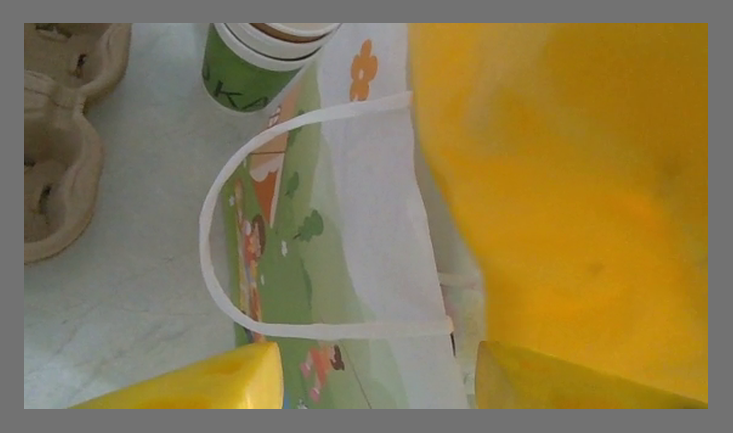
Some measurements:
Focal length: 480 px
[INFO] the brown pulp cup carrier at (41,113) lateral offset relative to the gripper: left by 21.1 centimetres
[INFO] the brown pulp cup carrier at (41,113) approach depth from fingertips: 22.1 centimetres
